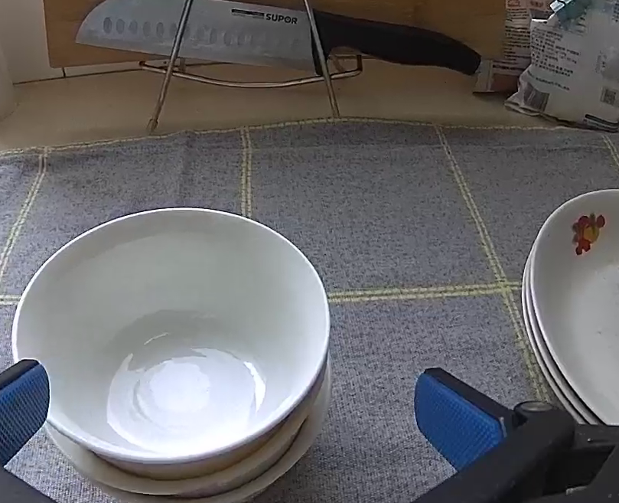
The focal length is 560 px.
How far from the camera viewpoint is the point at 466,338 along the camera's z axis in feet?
0.966

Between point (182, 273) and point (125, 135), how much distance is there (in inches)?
9.17

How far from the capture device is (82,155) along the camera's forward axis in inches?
15.37

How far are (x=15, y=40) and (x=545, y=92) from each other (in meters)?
0.475

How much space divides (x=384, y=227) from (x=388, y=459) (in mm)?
152

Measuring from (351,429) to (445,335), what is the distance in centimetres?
7.5

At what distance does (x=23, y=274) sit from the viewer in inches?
12.36

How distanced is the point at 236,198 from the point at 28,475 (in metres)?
0.214

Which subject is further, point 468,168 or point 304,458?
point 468,168

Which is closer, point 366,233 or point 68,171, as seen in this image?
point 366,233

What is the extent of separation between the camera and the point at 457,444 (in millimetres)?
118

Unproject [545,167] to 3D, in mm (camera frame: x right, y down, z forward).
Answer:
(180, -62, 402)

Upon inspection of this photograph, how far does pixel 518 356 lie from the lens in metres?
0.286

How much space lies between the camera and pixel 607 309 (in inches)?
11.18

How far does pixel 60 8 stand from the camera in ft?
1.213

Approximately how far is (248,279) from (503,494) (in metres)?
0.164

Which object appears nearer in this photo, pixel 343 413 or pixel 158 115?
pixel 343 413

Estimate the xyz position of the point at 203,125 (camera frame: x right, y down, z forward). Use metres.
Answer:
(-0.080, -0.098, 0.428)

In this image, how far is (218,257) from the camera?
22.6 centimetres

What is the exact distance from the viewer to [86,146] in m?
0.405

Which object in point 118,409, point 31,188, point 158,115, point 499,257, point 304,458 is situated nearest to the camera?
point 118,409

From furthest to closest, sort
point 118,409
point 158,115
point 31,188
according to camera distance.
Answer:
1. point 158,115
2. point 31,188
3. point 118,409

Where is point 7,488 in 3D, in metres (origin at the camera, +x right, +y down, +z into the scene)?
(-0.037, 0.030, 0.060)
